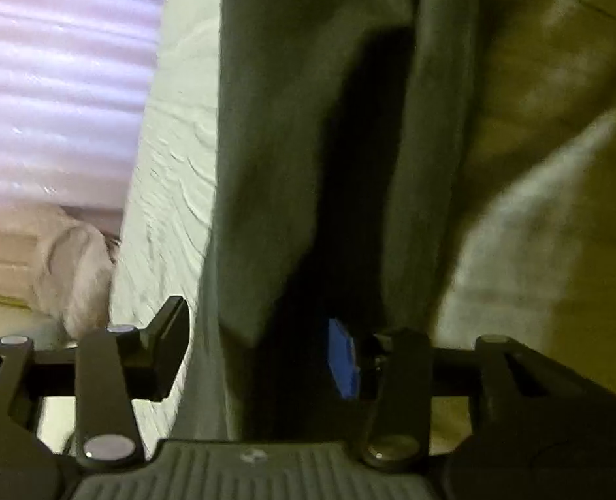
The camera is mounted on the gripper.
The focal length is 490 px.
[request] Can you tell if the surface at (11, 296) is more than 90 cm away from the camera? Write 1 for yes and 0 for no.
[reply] 1
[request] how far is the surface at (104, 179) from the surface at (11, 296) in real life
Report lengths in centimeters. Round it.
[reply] 76 cm
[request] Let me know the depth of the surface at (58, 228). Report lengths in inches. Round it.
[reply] 74 in
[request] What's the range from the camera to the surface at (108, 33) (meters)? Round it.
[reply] 1.90 m
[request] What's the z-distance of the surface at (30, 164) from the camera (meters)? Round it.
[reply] 1.93 m
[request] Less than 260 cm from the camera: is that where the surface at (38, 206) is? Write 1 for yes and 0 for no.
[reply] 1
